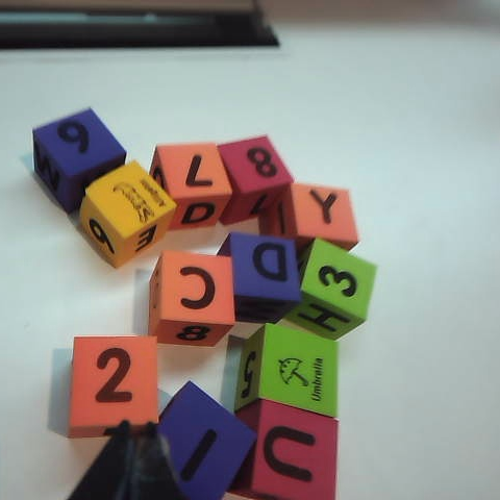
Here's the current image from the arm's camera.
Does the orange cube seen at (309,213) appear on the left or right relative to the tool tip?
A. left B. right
B
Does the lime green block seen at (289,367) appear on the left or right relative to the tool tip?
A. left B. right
B
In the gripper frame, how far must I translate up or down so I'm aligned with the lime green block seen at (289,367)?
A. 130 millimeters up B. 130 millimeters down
B
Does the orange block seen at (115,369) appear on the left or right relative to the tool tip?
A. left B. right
A
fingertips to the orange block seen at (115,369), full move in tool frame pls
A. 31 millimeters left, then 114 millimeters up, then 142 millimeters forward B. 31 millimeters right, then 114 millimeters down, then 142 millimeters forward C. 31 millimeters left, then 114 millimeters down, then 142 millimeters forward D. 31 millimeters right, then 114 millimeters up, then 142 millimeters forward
C
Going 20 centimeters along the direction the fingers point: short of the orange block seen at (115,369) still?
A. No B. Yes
A
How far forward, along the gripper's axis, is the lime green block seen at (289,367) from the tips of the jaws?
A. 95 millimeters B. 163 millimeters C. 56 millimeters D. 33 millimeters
B
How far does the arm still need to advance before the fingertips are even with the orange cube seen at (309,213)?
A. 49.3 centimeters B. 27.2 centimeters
B
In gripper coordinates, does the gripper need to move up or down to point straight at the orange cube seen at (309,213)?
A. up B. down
B
